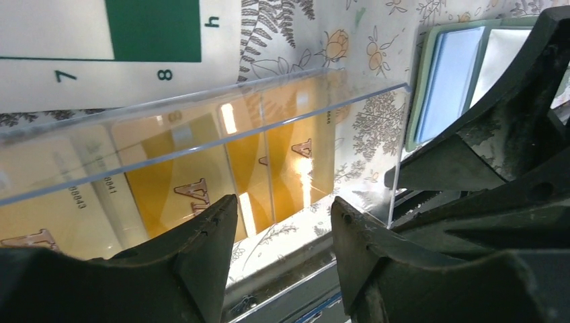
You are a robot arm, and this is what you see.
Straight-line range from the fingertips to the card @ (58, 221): 96 mm.
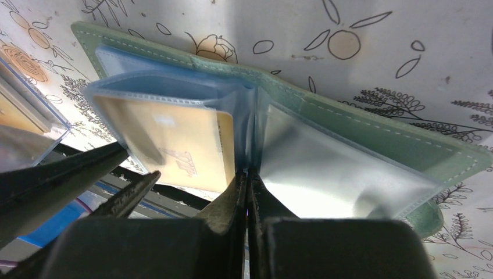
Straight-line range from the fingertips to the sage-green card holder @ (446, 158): 95 mm.
